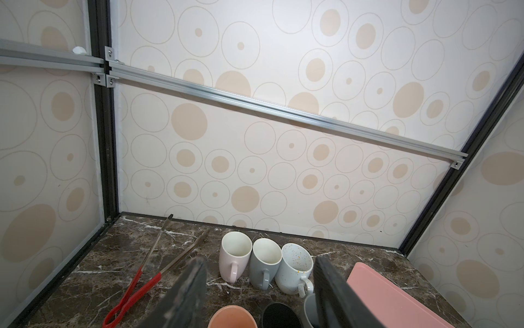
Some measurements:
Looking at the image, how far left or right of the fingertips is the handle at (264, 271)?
1.5 centimeters right.
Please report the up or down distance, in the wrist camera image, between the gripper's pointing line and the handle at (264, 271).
32.5 centimeters down.
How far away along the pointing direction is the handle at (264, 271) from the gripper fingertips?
22.4 centimeters.
